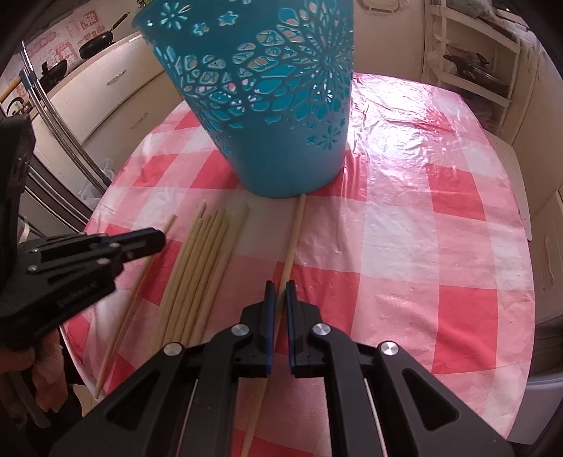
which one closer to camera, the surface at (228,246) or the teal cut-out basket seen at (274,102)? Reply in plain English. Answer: Weighing the surface at (228,246) against the teal cut-out basket seen at (274,102) for camera distance, the nearer is the teal cut-out basket seen at (274,102).
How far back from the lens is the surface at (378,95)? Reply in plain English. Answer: From the lens, the surface at (378,95) is about 220 mm away.
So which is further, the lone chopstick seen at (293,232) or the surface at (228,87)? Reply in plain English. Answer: In this photo, of the lone chopstick seen at (293,232) and the surface at (228,87), the more distant one is the lone chopstick seen at (293,232).
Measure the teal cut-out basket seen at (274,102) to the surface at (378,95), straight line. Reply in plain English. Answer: The real-world distance between the teal cut-out basket seen at (274,102) and the surface at (378,95) is approximately 220 mm.
